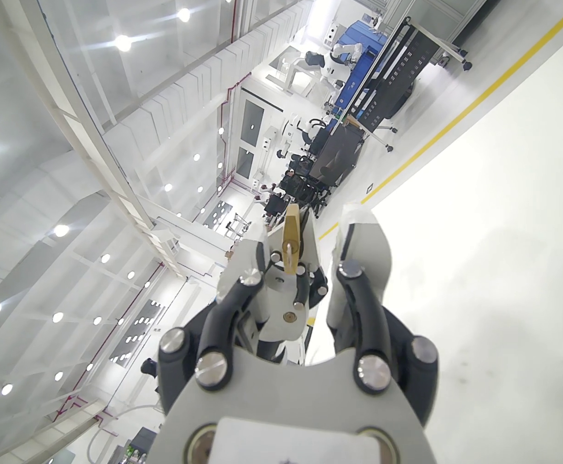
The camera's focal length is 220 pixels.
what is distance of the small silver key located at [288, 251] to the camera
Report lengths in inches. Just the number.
6.6
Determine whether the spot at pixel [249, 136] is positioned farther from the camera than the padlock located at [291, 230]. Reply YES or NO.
YES
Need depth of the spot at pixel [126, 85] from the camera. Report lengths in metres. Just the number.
3.696
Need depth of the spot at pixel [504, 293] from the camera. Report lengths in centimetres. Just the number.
22.2
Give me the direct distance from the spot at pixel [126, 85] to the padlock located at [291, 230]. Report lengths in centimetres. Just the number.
526.4
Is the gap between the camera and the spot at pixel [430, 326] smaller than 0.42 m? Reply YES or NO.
YES
